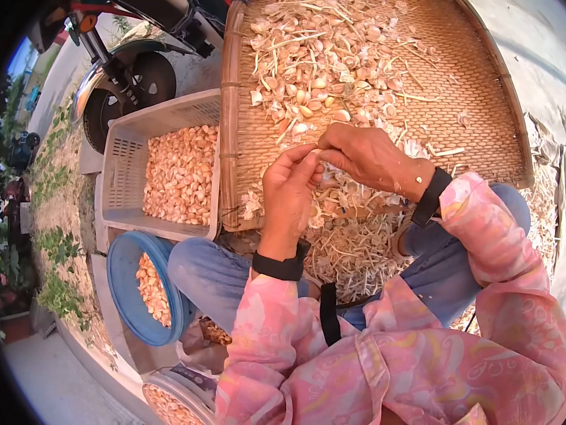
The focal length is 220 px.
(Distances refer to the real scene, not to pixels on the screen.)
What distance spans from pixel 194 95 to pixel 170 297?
0.484 meters

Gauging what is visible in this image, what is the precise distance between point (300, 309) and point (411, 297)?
0.205 meters

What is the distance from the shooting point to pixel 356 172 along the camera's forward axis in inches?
9.48

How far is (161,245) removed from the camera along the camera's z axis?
1.530 ft

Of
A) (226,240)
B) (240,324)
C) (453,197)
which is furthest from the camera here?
(226,240)

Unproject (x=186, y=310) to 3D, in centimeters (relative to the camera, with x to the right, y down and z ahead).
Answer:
(-24.3, 23.2, 45.4)

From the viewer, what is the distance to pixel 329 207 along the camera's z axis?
383 mm

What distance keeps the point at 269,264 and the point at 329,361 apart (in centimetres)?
14.8

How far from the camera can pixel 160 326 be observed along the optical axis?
55.7 centimetres

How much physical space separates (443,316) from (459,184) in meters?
0.221

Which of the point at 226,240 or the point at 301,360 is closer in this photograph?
the point at 301,360

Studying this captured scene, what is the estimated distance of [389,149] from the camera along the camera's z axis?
0.222 metres

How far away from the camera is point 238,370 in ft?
0.723

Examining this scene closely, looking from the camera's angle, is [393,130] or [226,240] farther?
[226,240]

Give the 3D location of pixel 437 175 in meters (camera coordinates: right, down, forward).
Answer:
(0.181, -0.046, 0.207)

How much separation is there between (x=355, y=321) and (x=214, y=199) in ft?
1.186

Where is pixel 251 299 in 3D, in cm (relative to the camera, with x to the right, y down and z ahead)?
(-4.4, 11.4, 27.0)

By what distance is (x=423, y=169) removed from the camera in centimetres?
21.3

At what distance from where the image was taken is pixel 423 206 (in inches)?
8.36

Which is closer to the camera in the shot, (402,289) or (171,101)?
(402,289)

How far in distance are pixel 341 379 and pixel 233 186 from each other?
0.340 meters

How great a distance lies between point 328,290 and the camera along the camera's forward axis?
43.8 cm

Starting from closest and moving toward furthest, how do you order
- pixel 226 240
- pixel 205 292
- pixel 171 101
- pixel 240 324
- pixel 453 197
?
1. pixel 453 197
2. pixel 240 324
3. pixel 205 292
4. pixel 171 101
5. pixel 226 240
